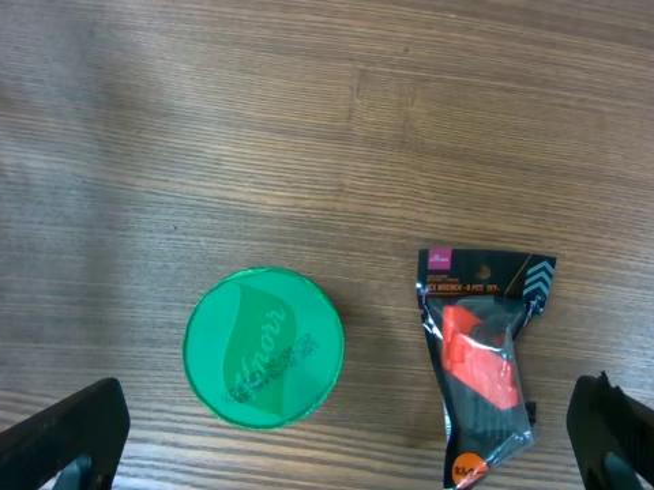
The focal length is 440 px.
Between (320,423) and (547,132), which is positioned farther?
(547,132)

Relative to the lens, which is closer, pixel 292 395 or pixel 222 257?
pixel 292 395

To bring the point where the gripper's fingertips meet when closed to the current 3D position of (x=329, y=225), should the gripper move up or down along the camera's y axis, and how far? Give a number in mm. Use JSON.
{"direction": "up", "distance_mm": 46}

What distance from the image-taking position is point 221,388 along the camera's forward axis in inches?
7.01

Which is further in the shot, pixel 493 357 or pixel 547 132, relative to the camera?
pixel 547 132

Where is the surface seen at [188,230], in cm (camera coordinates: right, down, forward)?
(-8.2, -0.8, 26.8)

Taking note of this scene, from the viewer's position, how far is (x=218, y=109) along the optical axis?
27.5 cm

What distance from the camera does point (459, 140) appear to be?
0.282 m

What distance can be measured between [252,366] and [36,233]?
17.1 cm

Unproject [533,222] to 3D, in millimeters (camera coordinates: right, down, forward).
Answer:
(134, -15, 280)

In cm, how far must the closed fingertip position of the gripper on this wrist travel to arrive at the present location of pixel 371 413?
18.3

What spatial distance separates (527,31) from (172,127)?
0.797ft

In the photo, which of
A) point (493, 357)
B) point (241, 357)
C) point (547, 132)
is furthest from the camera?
point (547, 132)

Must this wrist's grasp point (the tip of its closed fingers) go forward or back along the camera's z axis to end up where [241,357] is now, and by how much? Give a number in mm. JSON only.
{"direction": "forward", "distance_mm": 85}

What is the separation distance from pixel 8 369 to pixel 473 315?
0.266 meters

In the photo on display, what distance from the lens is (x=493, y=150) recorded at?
28.3cm

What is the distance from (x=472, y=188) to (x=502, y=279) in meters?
0.061

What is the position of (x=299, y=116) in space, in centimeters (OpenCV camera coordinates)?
(-1.7, -8.0, 27.8)

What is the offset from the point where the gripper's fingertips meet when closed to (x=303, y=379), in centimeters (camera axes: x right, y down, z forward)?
(-1.3, 2.1, 8.6)

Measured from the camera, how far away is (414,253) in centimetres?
27.4

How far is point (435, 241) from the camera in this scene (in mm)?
275

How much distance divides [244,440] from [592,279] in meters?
0.240

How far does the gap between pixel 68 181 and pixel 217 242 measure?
9.4cm

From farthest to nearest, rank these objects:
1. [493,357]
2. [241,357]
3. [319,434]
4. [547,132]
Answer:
[547,132] > [319,434] > [493,357] > [241,357]

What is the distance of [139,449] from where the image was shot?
10.04 inches

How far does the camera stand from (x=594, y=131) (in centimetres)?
28.9

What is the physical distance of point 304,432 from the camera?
0.260 metres
